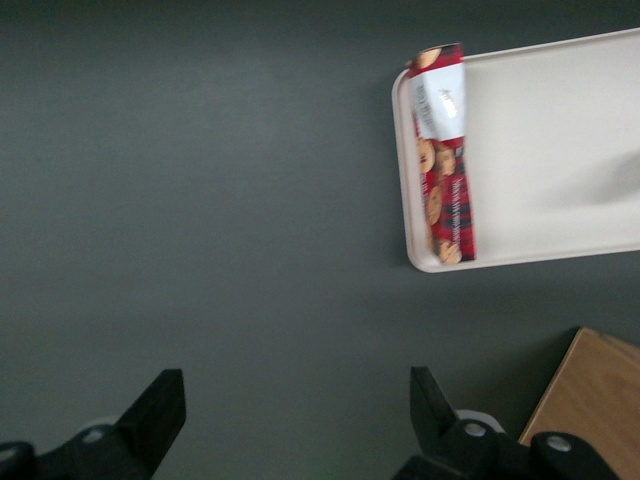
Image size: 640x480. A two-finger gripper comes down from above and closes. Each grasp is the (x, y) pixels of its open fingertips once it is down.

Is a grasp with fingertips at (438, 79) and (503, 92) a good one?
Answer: No

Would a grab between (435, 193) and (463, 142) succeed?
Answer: No

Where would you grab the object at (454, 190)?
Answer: [[412, 139], [479, 127]]

